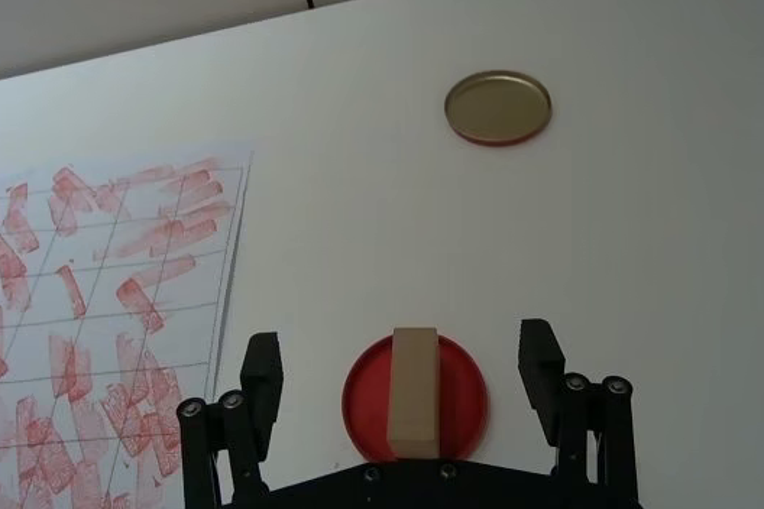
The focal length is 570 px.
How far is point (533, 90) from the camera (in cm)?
37.4
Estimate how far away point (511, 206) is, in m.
0.33
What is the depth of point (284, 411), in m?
0.27
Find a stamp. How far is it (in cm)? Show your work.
Position in the image: (414, 388)
Opposite edges: (391, 392), (439, 392)
Size in the image = 439 − 391 = 48 px
Actual size ≈ 1.9 cm
Depth = focal length × actual size / size in the image = 570 × 1.9 / 48 = 22.6 cm
